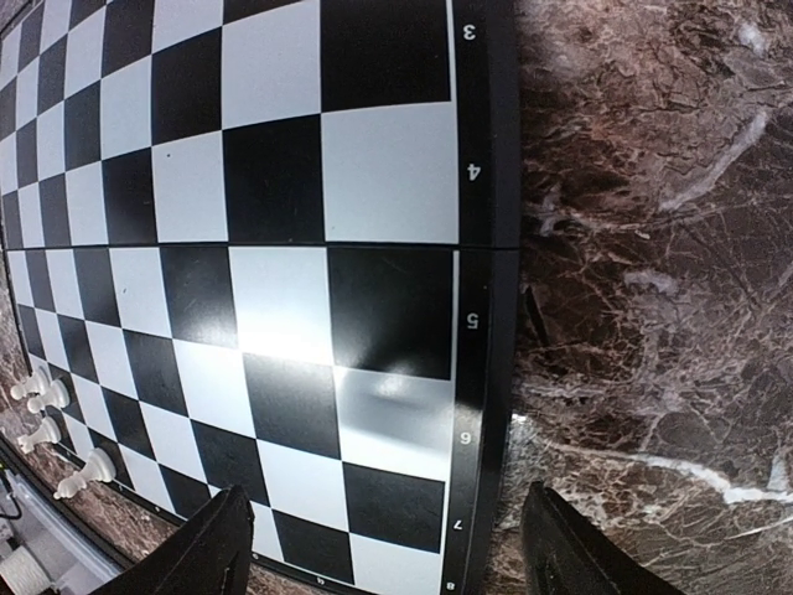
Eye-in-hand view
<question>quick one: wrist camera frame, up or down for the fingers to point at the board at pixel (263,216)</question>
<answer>Up</answer>
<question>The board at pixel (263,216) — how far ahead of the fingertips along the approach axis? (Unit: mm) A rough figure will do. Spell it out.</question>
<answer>Forty-four millimetres</answer>
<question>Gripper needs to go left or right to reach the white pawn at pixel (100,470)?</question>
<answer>Left</answer>
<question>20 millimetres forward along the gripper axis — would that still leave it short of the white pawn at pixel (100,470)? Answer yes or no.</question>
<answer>Yes</answer>
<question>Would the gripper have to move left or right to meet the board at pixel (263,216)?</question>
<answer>Left</answer>
